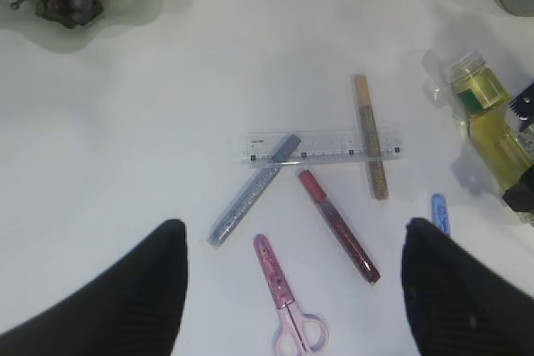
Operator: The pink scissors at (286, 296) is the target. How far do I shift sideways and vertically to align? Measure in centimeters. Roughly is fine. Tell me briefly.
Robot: Translate 1 centimetre to the left and 22 centimetres down.
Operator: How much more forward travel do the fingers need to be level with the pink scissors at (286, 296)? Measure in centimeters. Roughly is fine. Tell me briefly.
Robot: Still 23 centimetres.
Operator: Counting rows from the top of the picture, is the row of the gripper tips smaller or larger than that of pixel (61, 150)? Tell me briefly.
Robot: The row number is larger for the gripper tips.
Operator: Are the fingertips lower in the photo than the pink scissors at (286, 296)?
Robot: No.
